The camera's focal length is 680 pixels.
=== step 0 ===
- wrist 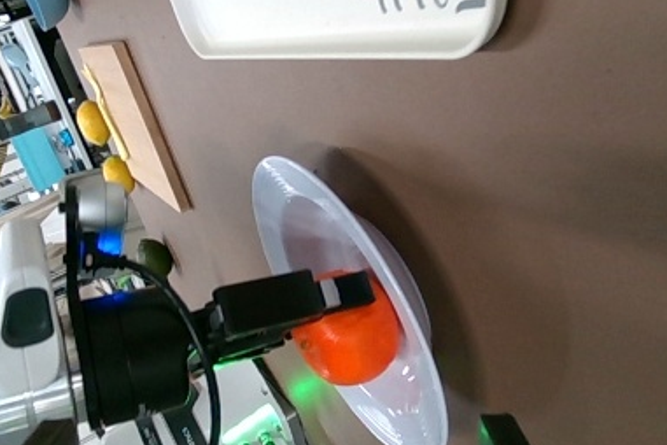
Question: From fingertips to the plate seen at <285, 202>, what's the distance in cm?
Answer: 30.0 cm

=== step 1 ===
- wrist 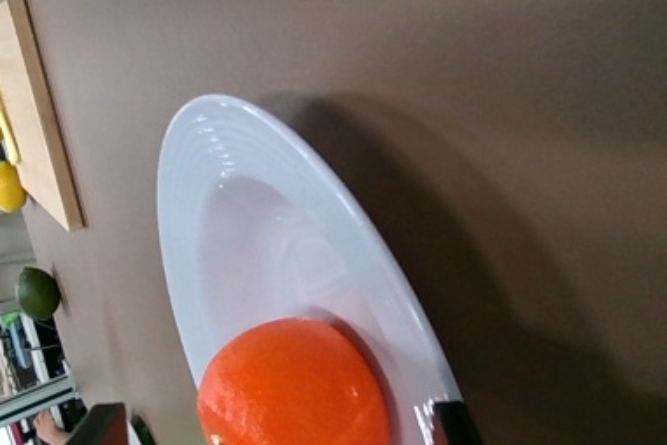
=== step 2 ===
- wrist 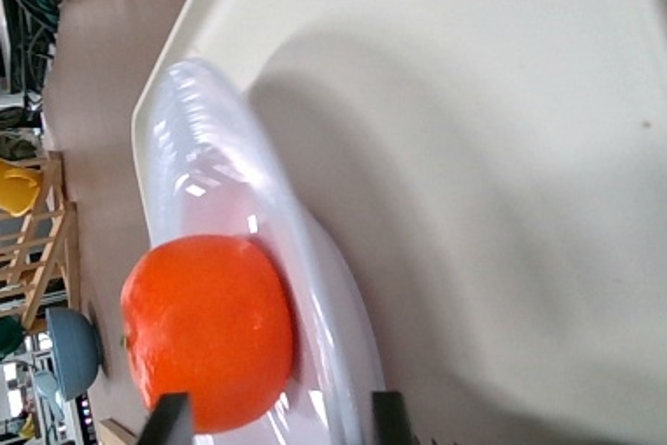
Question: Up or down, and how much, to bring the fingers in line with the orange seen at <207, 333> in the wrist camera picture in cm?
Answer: Up: 0.2 cm

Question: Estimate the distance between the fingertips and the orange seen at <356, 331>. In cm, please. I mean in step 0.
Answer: 25.3 cm

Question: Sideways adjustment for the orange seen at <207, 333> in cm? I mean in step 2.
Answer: Left: 2.7 cm

